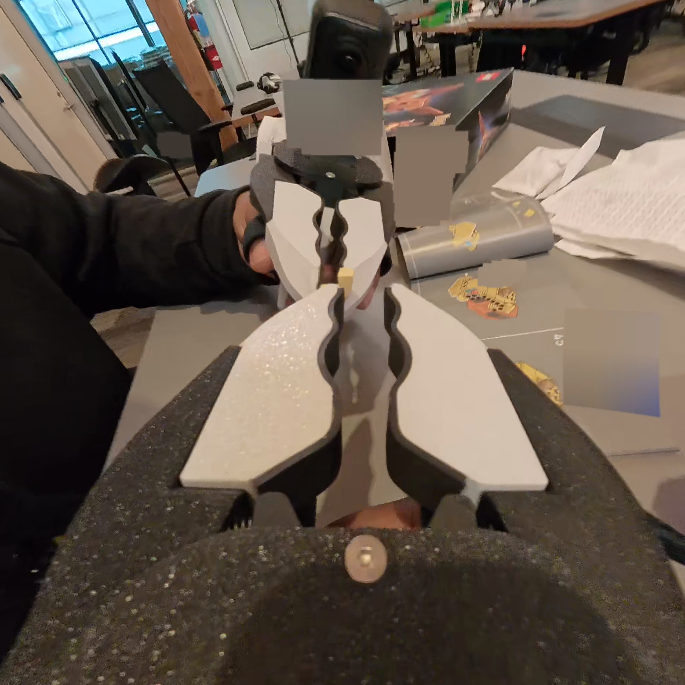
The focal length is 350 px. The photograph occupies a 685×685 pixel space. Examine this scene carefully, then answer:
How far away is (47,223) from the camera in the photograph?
1.069ft

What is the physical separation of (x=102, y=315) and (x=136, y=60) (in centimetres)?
465.6

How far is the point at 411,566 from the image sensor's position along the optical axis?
0.168 ft

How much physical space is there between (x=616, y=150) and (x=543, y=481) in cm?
51.6

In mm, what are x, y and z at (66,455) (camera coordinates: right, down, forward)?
(-190, 76, 270)

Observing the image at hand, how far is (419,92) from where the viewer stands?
0.521m

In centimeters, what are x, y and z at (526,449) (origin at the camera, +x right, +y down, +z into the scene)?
(3.7, 2.1, 6.9)

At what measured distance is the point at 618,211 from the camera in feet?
0.920

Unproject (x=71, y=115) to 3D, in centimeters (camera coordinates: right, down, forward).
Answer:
(-241.2, -206.7, 319.7)

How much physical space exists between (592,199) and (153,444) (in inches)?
15.34

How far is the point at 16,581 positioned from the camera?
0.217 m

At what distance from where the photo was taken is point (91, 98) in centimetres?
149.6

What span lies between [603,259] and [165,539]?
0.348 metres

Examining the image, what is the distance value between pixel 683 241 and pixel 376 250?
0.237 meters

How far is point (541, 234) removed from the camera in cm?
28.2

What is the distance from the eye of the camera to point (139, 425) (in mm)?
303

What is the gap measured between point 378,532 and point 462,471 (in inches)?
0.81

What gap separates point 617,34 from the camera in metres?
1.792
